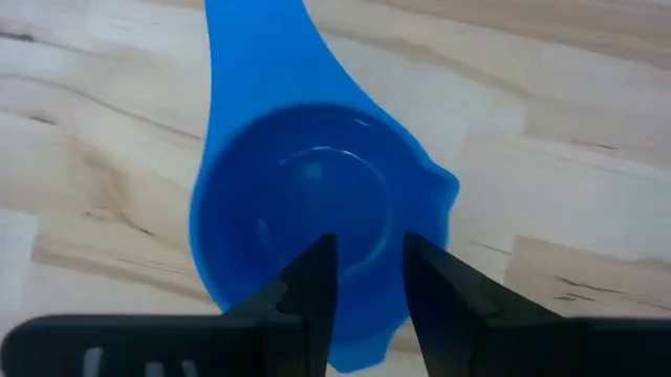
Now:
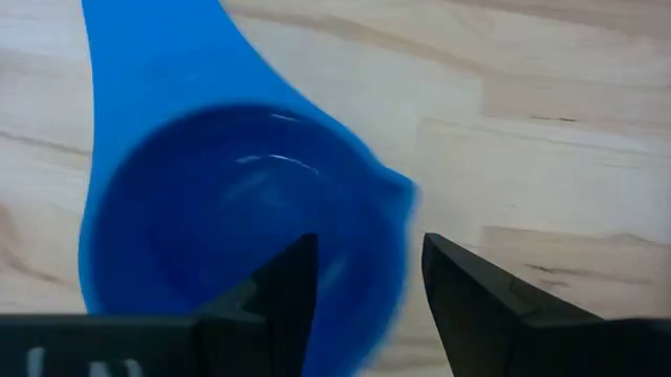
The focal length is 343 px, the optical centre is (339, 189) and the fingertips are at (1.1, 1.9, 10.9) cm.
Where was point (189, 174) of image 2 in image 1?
[271, 161]
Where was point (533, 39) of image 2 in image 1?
[577, 70]
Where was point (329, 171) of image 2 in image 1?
[385, 167]
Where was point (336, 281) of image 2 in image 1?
[374, 262]
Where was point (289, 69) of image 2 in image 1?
[364, 81]
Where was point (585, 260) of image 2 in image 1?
[611, 279]
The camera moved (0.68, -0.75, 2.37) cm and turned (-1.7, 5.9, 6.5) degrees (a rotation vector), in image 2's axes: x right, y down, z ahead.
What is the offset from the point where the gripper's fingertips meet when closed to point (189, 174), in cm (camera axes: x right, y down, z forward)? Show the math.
Match in image 1: (271, 161)
Lens distortion: small
With the camera's turn undone = (271, 161) rotated by (1.7, -5.9, -6.5) degrees = (230, 160)
Parallax in x = 230 - 189 = 41 px
Pixels from centre = 230 - 339 = -109 px
Depth = (focal length * move right - pixels from centre * move ahead) / parallax = (343 * 0.68 - (-109) * 2.37) / 41 = (233.24 - (-258.33)) / 41 = 491.57 / 41 = 12.0 cm
Right of the camera = (x - centre x) * depth / focal length = (189 - 339) * 12.0 / 343 = -5.2 cm
Down from the camera = (y - centre y) * depth / focal length = (174 - 189) * 12.0 / 343 = -0.5 cm
From the fingertips = (right, down, depth) - fingertips = (-5.2, -0.5, 12.0) - (1.1, 1.9, 10.9) = (-6.3, -2.4, 1.1) cm
Would the fingertips close on that exact spot? no
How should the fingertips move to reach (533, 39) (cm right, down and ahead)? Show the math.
Match in image 1: (577, 70)
Lens distortion: small, but the shift is too small to rely on once the turn is undone
Depth ~ 14.0 cm
Right of the camera = (x - centre x) * depth / focal length = (533 - 339) * 14.0 / 343 = 7.9 cm
Down from the camera = (y - centre y) * depth / focal length = (39 - 189) * 14.0 / 343 = -6.1 cm
From the fingertips = (right, down, depth) - fingertips = (7.9, -6.1, 14.0) - (1.1, 1.9, 10.9) = (6.8, -8.0, 3.1) cm
Would the fingertips close on that exact spot? no
